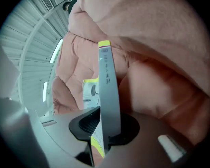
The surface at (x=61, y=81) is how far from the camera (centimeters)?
It's roughly 32.3 cm from the lens.
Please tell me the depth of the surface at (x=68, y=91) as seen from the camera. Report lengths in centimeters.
Somewhere near 30.1 cm.
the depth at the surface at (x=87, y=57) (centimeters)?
Somewhere near 19.1 cm.
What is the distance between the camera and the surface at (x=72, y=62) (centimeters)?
Estimated at 24.9 cm.
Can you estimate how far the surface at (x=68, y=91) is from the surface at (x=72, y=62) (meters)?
They're about 0.190 m apart.
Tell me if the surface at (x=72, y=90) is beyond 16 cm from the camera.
Yes
